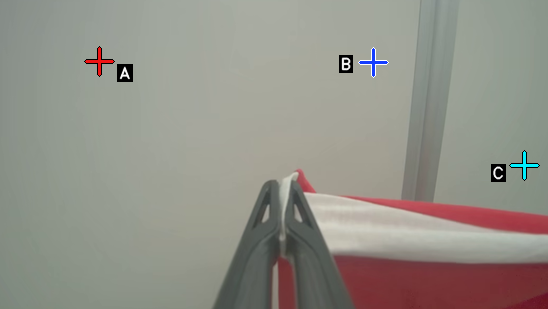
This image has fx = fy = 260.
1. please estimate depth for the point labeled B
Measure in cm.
33.8 centimeters
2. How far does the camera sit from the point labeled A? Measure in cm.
28.8 centimeters
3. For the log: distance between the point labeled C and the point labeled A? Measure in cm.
60.4 centimeters
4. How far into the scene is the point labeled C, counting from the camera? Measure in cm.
38.3 centimeters
